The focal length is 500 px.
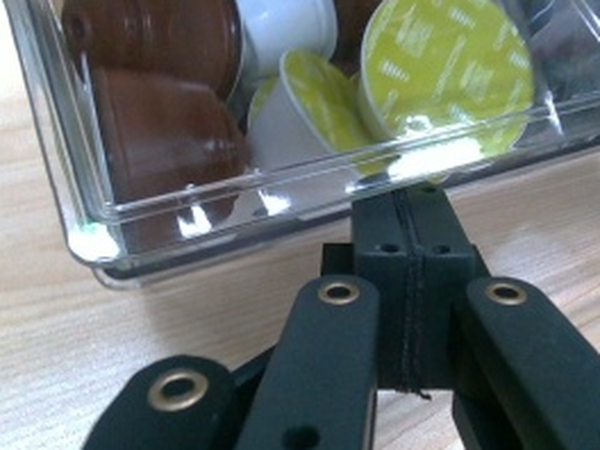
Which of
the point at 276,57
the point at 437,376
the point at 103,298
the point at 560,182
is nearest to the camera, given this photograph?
the point at 437,376

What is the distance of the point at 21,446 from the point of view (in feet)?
0.512

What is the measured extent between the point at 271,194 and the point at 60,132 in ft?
0.150

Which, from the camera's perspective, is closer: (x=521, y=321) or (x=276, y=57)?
(x=521, y=321)

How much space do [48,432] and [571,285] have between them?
0.203 meters

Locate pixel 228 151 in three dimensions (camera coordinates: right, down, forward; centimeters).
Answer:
(-1.7, -1.9, 12.7)

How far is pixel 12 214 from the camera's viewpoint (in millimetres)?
201

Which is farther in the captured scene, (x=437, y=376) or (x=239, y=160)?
(x=239, y=160)

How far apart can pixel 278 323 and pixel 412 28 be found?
11.1cm

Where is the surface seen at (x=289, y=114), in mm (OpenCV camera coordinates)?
(-2, -29, 130)

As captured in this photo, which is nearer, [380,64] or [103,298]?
[380,64]

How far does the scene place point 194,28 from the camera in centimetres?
14.2

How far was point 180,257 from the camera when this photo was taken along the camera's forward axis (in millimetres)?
107

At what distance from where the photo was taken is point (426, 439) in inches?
6.43

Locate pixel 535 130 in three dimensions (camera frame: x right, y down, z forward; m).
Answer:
(0.069, -0.028, 0.137)

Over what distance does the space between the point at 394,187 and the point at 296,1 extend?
0.069 m

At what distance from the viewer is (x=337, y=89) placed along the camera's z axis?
0.147 metres

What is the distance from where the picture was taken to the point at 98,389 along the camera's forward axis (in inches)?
6.57

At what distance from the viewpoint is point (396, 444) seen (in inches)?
6.38

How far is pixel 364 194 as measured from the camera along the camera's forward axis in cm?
11.8

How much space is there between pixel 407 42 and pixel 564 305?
0.445 feet

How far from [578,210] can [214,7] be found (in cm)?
18.9

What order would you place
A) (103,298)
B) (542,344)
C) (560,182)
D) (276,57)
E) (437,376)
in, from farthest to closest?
(560,182), (103,298), (276,57), (437,376), (542,344)
